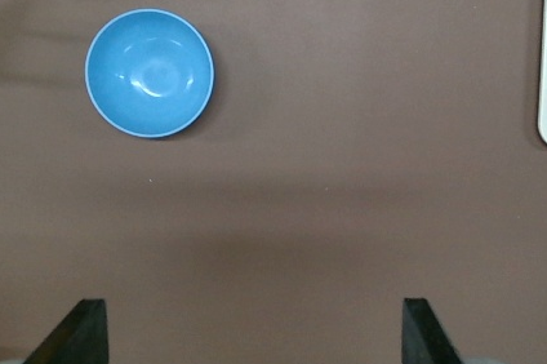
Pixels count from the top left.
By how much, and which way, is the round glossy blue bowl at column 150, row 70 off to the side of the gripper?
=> Left by 14.5 centimeters.
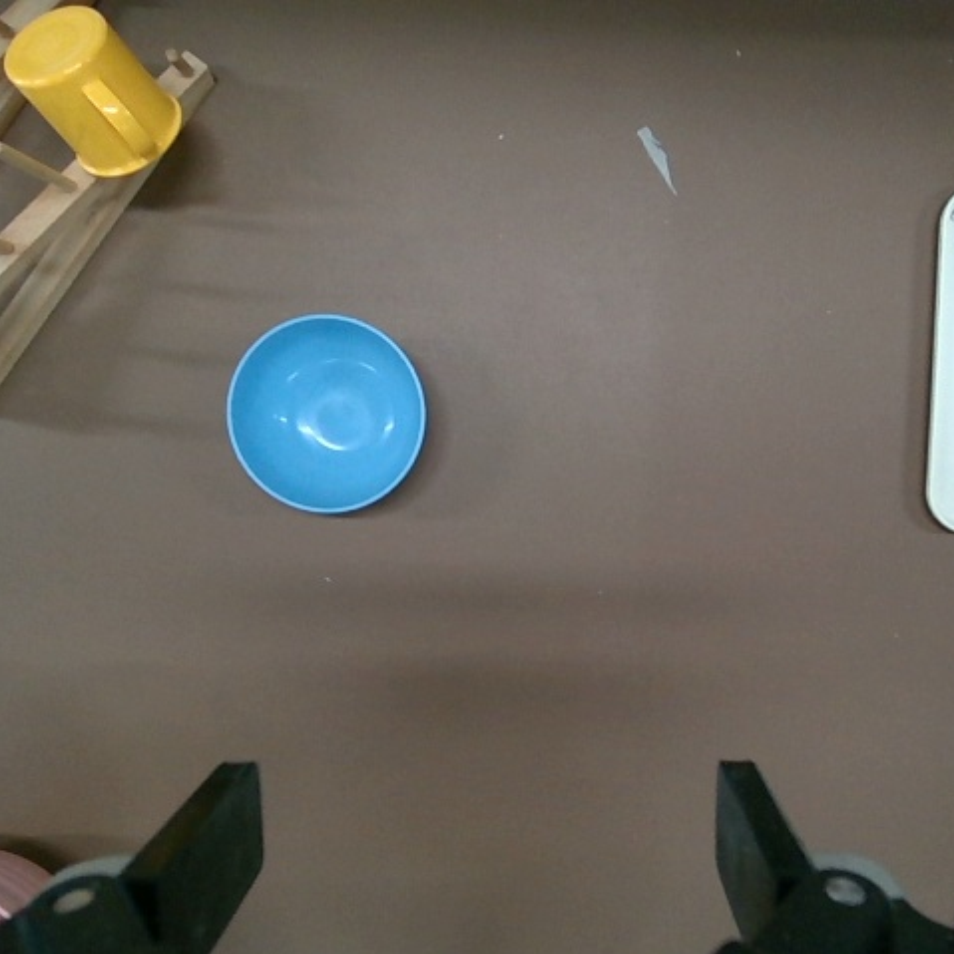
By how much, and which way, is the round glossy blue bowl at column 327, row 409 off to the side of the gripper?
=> Left by 14.5 centimeters.
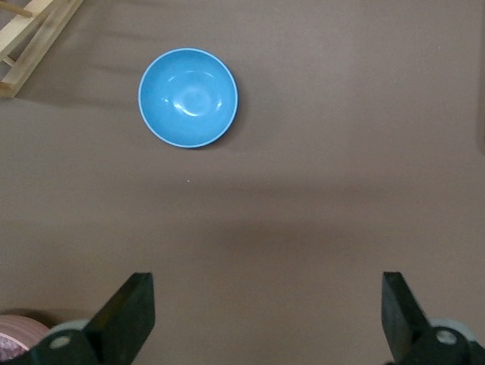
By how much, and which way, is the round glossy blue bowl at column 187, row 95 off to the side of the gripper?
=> Left by 14.5 centimeters.
